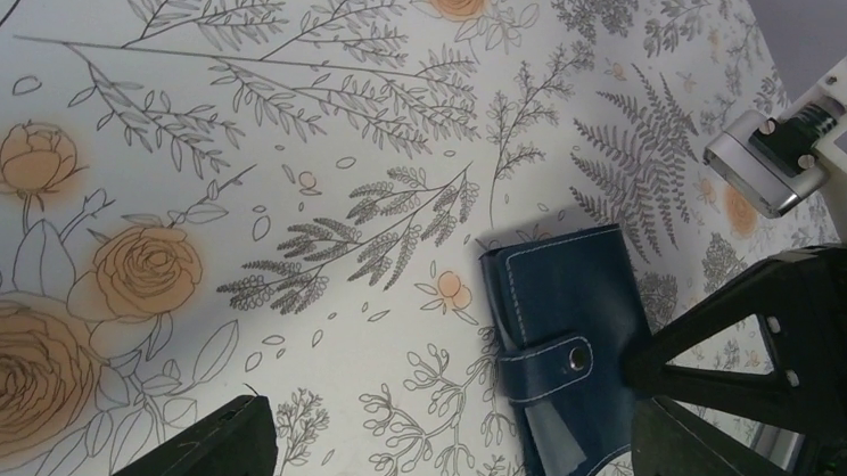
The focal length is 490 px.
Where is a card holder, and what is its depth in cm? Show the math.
Position in the image: (559, 280)
Edges: (549, 240), (599, 469)
Size in pixels = √((599 − 549)² + (469 − 240)²) = 234 px
Physical size ≈ 10.2 cm
Distance = focal length × physical size / size in pixels = 490 × 10.2 / 234 = 21.4 cm
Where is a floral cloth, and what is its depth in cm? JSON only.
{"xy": [261, 144], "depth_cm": 16.4}
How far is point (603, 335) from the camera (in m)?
0.22
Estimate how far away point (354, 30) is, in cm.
19.0
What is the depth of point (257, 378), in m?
0.15
